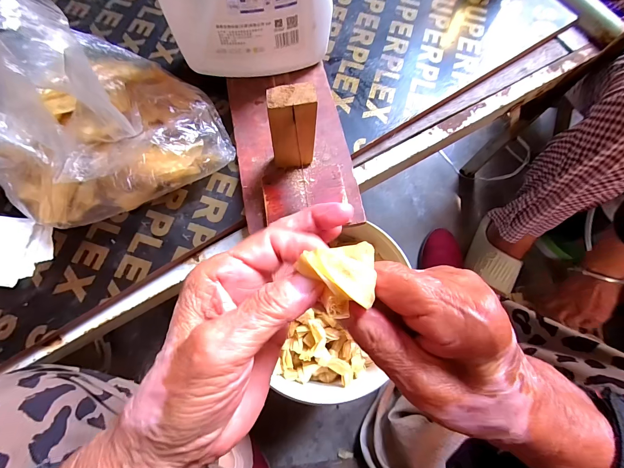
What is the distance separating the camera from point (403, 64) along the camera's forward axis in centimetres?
37.8

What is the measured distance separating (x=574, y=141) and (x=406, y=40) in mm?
271

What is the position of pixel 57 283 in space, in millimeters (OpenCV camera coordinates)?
(-245, 47, 285)

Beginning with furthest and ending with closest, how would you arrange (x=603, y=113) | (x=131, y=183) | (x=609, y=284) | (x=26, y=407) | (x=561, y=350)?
(x=609, y=284) > (x=603, y=113) > (x=561, y=350) > (x=131, y=183) > (x=26, y=407)

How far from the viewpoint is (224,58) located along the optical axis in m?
0.315

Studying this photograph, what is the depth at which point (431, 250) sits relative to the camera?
0.662m

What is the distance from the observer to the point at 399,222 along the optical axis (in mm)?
725

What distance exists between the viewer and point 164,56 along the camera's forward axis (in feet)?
1.219

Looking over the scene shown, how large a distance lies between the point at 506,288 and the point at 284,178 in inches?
22.98

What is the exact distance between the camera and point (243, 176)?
307 mm

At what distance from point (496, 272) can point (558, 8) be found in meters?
0.456

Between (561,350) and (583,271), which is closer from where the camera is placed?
(561,350)

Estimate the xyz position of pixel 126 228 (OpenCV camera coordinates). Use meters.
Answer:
(-0.189, -0.005, 0.302)

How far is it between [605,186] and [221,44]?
523mm

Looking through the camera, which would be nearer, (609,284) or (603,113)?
(603,113)

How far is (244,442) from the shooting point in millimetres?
478

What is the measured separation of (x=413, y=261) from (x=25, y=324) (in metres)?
0.669

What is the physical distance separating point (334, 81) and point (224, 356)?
35.1 centimetres

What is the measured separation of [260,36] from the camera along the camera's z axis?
29.5cm

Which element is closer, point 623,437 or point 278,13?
point 623,437

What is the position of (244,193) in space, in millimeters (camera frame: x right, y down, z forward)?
(-68, -42, 301)

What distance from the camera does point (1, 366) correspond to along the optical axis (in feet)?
0.865

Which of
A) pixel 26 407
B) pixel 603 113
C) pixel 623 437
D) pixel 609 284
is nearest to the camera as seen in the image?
pixel 623 437
